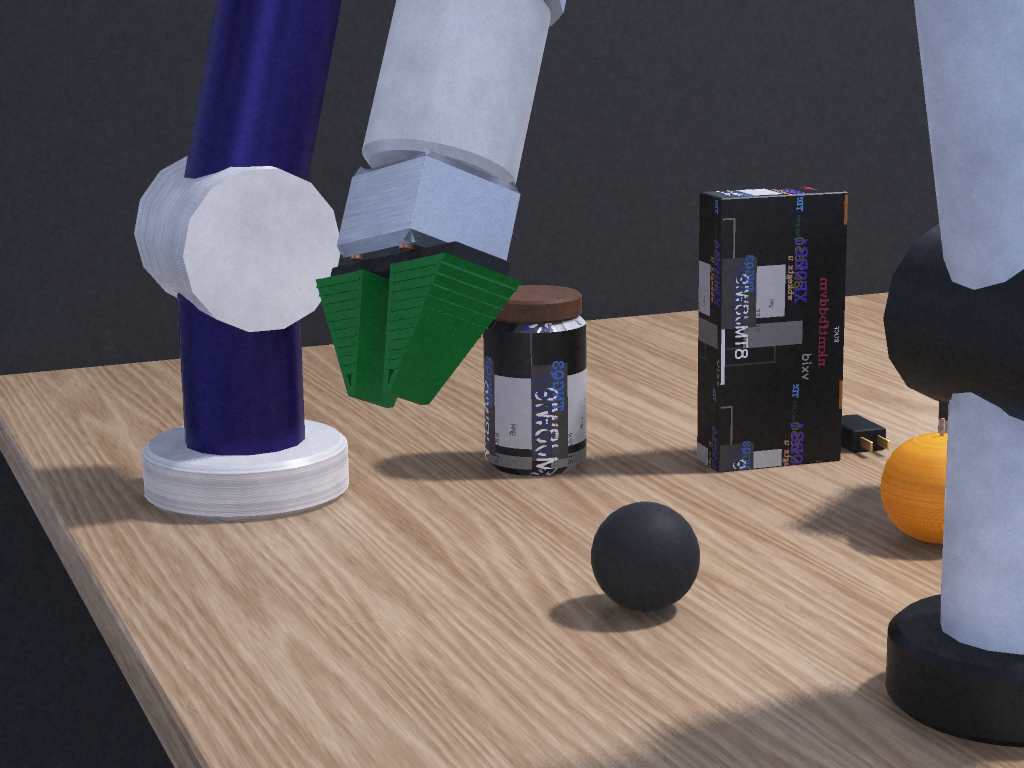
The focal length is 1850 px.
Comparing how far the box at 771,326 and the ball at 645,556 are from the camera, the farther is the box.
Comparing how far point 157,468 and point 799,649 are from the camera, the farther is point 157,468.
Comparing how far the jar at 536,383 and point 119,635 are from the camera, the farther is the jar at 536,383.
